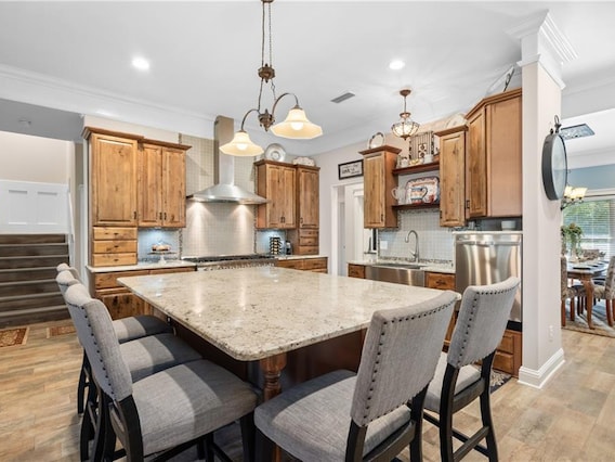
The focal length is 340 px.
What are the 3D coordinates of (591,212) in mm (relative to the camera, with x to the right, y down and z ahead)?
(5659, -376, 6507)

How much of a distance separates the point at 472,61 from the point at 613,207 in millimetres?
5379

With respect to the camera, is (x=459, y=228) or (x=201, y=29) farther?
(x=459, y=228)

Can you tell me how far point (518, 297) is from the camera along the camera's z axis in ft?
9.03

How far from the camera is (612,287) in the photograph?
14.0 feet

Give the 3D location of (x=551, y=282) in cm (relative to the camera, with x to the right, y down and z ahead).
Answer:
(213, 45, 286)

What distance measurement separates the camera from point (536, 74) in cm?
263

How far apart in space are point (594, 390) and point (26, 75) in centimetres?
596

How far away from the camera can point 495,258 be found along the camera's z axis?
9.57ft

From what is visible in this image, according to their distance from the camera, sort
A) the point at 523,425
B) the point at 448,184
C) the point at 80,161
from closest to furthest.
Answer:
the point at 523,425 < the point at 448,184 < the point at 80,161

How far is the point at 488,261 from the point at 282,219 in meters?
3.38

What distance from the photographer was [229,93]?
4143 mm

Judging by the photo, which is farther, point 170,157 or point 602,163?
point 602,163

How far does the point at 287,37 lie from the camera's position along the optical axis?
2.90m

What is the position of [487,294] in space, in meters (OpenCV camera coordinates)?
(0.68, 0.24, 1.26)

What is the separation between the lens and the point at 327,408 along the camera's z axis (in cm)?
115

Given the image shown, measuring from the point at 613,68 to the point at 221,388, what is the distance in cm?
436

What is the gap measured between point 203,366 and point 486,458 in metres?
1.61

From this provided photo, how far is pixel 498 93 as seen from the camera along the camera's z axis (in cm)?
297

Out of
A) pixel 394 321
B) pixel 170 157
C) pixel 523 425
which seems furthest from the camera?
pixel 170 157

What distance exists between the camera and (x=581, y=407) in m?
2.29

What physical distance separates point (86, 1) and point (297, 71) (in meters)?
1.79

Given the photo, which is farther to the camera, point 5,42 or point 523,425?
point 5,42
